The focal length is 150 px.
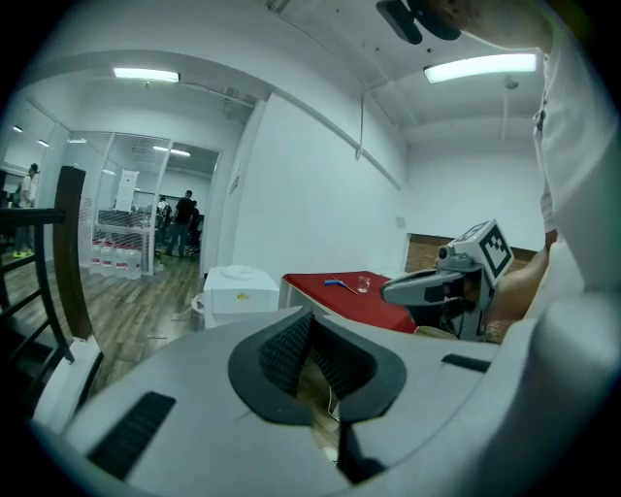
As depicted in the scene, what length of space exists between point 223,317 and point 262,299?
0.175 metres

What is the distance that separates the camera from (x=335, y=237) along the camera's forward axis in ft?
4.549

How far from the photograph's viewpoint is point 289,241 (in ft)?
3.599

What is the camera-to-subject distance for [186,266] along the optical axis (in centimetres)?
258.9

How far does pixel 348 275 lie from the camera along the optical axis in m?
1.426

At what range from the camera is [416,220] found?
2.118 meters

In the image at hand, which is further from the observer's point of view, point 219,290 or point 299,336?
point 219,290

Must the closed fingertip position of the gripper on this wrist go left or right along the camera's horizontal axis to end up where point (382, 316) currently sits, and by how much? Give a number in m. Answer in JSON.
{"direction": "right", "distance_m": 0.357}

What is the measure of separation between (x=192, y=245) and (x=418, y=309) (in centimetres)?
471.1

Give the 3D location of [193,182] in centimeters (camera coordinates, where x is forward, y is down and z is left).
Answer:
(345.4, -191.2, 352.5)

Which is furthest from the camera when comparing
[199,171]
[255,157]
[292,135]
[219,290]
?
[199,171]

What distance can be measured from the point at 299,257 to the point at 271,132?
0.972 metres

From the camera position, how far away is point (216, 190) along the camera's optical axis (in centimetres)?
226.6

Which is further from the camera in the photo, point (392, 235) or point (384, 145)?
point (392, 235)

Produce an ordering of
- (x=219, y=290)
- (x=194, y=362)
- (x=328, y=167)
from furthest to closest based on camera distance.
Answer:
(x=328, y=167) → (x=219, y=290) → (x=194, y=362)

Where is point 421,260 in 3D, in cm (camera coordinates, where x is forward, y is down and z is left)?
(212.0, 25.0, -185.7)

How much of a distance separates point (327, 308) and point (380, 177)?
1853 mm

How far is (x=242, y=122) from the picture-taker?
7.256 ft

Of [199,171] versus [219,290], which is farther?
[199,171]

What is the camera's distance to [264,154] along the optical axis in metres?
0.873

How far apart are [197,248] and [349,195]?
4105mm

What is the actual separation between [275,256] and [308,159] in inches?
32.06

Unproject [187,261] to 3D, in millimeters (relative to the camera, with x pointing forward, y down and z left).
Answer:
(2890, 380, 2984)

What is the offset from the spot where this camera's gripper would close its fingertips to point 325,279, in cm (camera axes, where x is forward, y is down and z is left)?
(105.9, 21.8, -10.6)

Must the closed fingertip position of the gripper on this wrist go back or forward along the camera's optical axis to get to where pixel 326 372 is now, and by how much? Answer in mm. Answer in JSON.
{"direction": "back", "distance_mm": 27}

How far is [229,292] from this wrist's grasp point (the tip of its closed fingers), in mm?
500

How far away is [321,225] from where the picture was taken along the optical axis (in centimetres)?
126.4
